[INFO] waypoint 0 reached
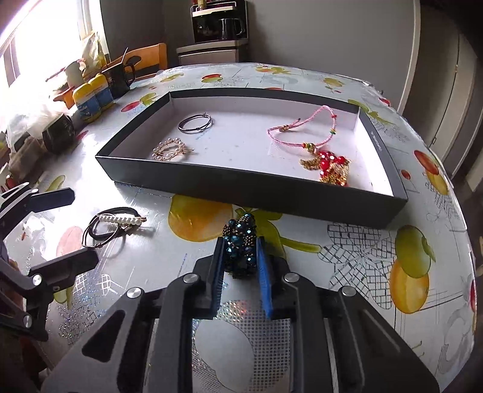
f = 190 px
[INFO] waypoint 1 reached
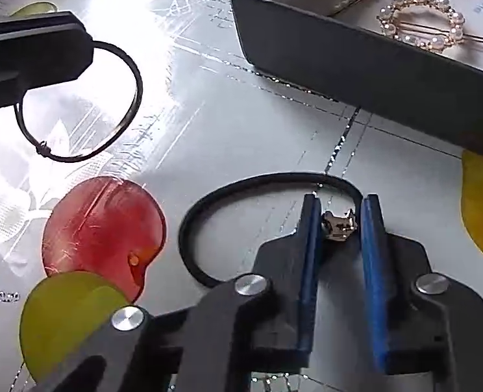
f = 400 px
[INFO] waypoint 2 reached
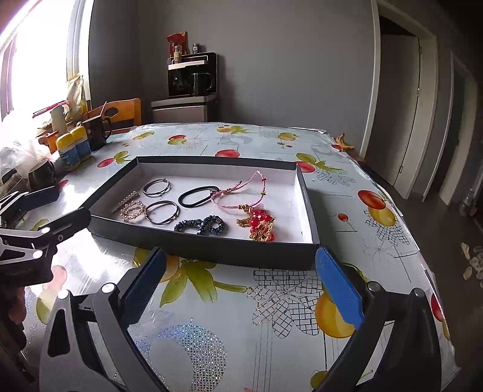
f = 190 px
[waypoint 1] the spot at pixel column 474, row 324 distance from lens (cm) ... 6.4
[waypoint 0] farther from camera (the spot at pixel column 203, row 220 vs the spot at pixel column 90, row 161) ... spot at pixel column 90, row 161
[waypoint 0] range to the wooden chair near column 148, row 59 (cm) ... 58.4
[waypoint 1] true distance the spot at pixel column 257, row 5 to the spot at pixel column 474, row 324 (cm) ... 12.0
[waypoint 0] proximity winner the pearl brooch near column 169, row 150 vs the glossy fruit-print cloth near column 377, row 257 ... glossy fruit-print cloth
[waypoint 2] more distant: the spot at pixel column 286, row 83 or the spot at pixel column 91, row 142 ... spot at pixel column 286, row 83
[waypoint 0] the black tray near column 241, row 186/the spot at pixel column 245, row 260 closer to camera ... spot at pixel column 245, row 260
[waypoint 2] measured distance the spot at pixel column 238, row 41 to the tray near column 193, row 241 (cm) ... 149.4
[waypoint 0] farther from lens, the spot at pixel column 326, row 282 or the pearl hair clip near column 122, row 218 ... pearl hair clip near column 122, row 218
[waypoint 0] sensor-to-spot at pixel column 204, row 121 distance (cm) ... 24.6
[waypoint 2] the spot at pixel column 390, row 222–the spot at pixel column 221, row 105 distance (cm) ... 143.2
